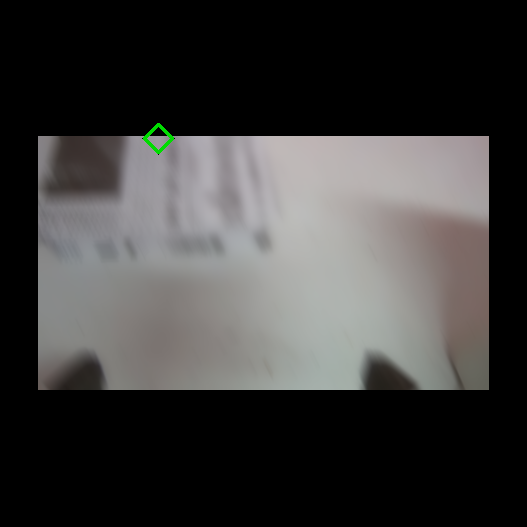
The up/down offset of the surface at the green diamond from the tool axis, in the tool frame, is 2 inches up.
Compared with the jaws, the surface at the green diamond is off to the left.
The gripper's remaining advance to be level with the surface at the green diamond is 7 inches.
